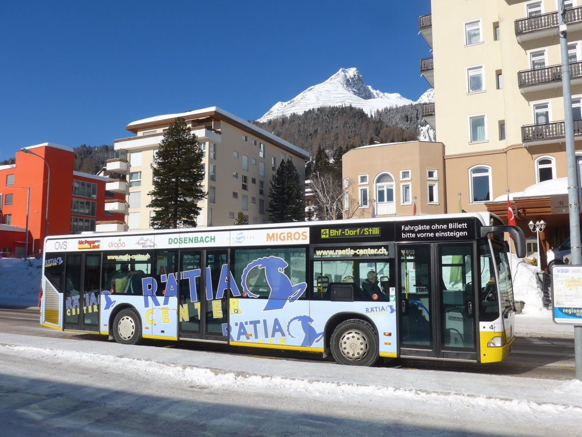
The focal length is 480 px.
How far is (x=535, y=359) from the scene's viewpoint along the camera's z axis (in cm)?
1075

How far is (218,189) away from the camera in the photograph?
53.3 m

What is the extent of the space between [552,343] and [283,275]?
331 inches

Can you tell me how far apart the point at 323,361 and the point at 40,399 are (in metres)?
5.38

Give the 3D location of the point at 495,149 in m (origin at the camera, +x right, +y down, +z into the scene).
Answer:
(13.28, -4.47, 31.34)

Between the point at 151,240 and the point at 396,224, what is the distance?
6159mm

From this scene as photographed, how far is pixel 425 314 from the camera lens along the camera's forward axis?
8899mm

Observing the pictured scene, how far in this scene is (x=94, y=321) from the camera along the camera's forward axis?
1269cm

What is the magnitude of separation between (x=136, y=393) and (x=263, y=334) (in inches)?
140

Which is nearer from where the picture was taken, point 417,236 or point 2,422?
point 2,422

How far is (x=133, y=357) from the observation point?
9215mm

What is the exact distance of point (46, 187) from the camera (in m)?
64.3

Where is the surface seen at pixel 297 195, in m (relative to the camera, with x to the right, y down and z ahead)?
(0.86, -3.05, 64.37)

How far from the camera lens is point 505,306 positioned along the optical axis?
8.77 m

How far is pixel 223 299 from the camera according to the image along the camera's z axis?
1089cm

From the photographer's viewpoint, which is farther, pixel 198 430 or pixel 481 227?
pixel 481 227

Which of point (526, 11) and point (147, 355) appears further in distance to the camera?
point (526, 11)

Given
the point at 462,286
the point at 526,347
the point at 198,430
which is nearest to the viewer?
the point at 198,430

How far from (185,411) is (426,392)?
327 cm

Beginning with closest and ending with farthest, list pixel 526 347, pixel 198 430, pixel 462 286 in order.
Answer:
pixel 198 430
pixel 462 286
pixel 526 347

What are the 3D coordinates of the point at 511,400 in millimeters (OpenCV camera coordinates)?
(2845, 2352, 6221)

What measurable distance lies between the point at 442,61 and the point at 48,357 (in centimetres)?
3190

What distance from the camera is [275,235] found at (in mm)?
10541
